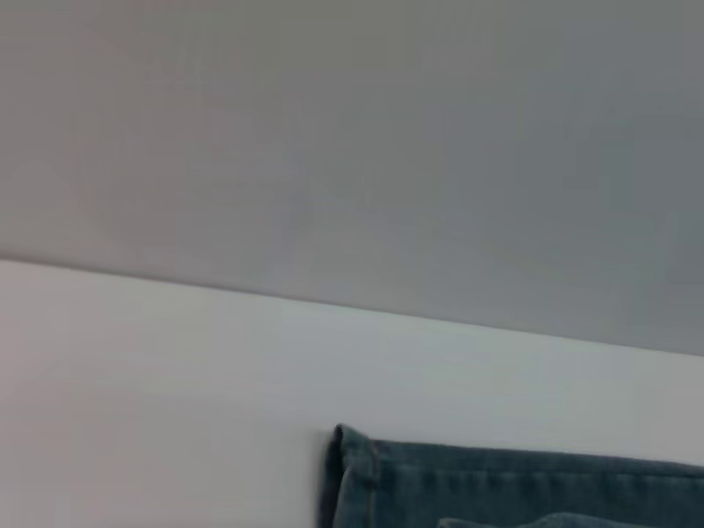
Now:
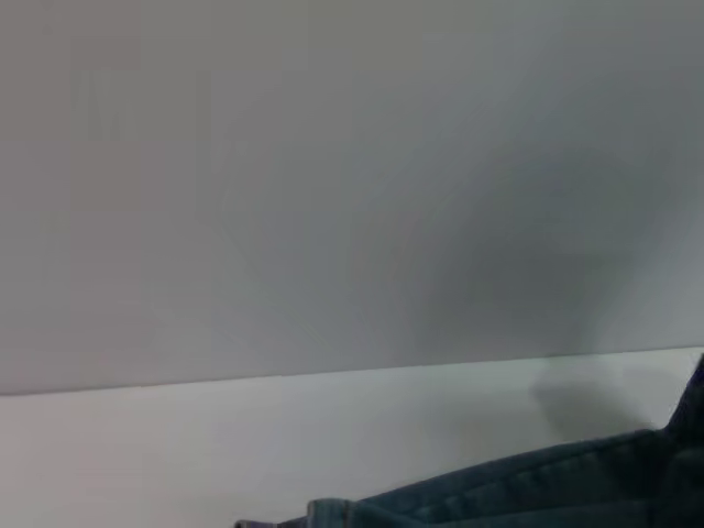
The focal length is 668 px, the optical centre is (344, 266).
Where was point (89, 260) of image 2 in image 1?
[368, 206]
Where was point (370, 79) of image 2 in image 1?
[650, 88]
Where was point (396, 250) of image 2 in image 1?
[627, 239]
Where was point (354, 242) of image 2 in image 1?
[590, 226]
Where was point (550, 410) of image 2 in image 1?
out of view
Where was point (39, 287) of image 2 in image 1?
[325, 220]
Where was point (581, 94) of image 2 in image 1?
out of view
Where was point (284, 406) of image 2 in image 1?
[489, 354]
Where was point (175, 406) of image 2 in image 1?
[400, 333]
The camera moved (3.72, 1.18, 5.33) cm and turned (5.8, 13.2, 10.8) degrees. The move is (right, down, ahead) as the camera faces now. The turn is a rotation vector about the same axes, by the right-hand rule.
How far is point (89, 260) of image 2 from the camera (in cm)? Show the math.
Match in image 1: (368, 206)
Lens distortion: small
With the camera's turn undone = (368, 206) rotated by (-5.8, -13.2, -10.8) degrees = (208, 284)
Disparity in x = 208 - 89 = 119 px
Pixels from centre = 208 - 344 = -136 px
Depth = (focal length * move right - pixels from centre * move ahead) / disparity = (668 * 3.72 - (-136) * 5.33) / 119 = (2484.96 - (-724.88)) / 119 = 3209.84 / 119 = 27.0 cm
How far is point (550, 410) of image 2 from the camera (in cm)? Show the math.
Match in image 1: out of view, so can't triangulate
Estimated depth ≈ 40.9 cm
